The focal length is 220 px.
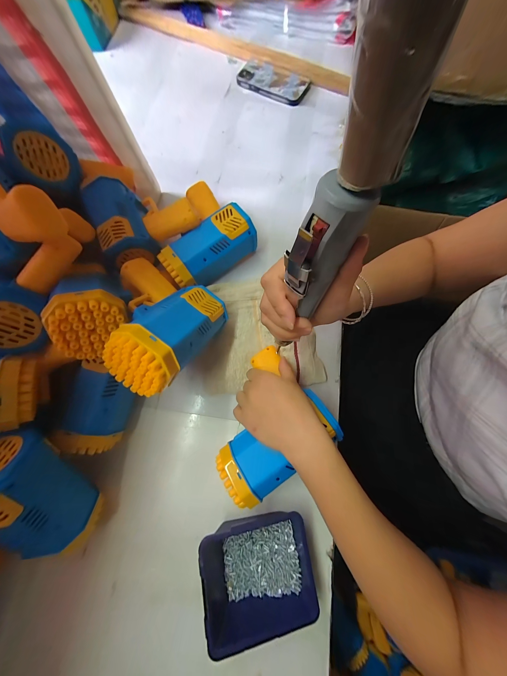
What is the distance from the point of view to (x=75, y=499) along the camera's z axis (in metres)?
0.257

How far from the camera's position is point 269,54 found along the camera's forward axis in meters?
0.537

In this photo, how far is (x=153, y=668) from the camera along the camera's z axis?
0.262 metres

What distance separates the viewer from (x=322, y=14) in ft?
1.842

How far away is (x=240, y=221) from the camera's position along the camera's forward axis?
0.331m

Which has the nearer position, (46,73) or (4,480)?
(4,480)

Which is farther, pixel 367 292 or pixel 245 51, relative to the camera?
pixel 245 51

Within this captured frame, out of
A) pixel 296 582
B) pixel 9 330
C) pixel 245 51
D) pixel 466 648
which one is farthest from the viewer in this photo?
pixel 245 51

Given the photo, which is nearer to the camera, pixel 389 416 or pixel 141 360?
pixel 141 360

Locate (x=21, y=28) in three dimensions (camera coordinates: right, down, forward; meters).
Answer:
(-0.254, -0.337, 0.237)

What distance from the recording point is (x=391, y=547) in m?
0.202

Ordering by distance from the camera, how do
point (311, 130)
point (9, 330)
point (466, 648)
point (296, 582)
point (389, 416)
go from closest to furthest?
point (466, 648) → point (9, 330) → point (296, 582) → point (389, 416) → point (311, 130)

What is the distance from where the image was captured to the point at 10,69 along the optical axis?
26.8 cm

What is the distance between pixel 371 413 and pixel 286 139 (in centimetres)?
60.3

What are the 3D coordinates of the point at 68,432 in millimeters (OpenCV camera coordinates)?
(-228, 117, 267)

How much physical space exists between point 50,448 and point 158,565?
0.225 meters

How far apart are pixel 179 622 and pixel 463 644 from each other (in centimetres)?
31.2

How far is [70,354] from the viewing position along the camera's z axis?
232 mm

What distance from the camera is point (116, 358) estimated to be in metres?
0.217

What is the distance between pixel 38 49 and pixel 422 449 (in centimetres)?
72.0

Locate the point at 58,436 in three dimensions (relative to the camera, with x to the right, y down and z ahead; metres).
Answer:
(-0.239, 0.120, 0.265)

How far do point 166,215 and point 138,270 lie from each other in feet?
0.311

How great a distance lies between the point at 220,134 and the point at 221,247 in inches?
14.38
